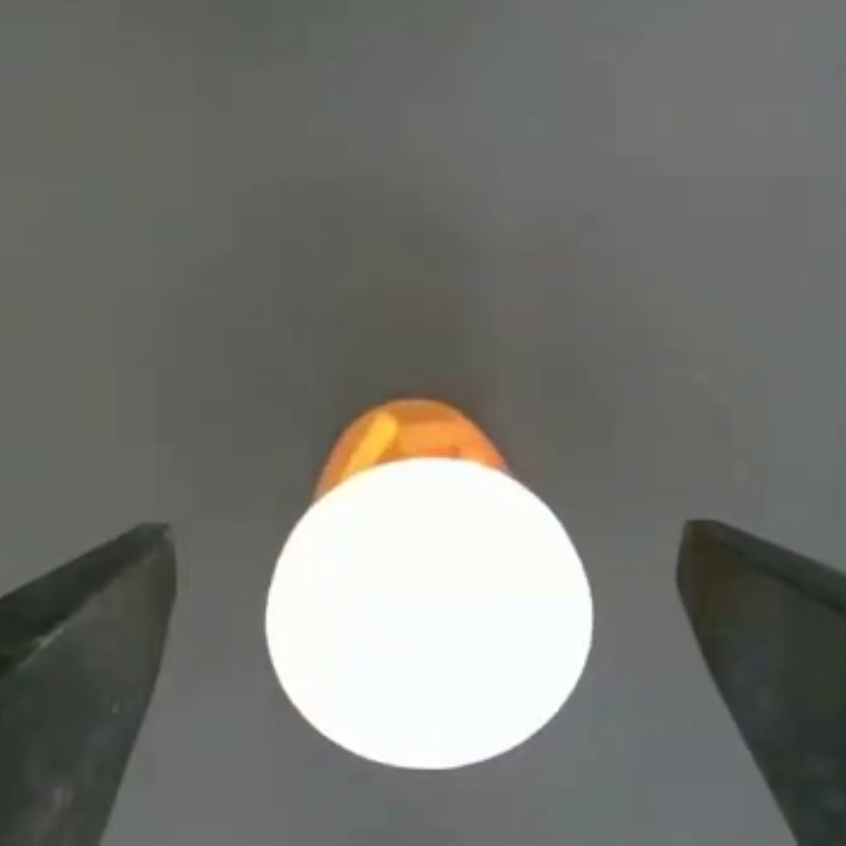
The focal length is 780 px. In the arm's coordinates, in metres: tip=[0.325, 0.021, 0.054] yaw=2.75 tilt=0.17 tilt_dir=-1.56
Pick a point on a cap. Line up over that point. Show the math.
Cap: pixel (425, 612)
Where the gripper would land: (426, 550)
Offset right in the picture: about 0.000 m
Offset up in the picture: about -0.008 m
Picture right, in the arm's axes = (cos(yaw), sin(yaw)) = (cos(2.75), sin(2.75)) = (-0.924, 0.382)
Picture up, in the arm's axes = (-sin(yaw), cos(yaw)) = (-0.382, -0.924)
Move = offset right * picture right + offset up * picture up = 0.000 * (-0.924, 0.382) + (-0.008) * (-0.382, -0.924) = (0.003, 0.007) m
Target = tip + move = (0.325, 0.021) + (0.003, 0.007) = (0.328, 0.028) m
Distance to move = sqrt(0.003^2 + 0.007^2) = 0.008 m
Lined up before moving (within 0.02 m)? 0.008 < 0.02, so yes
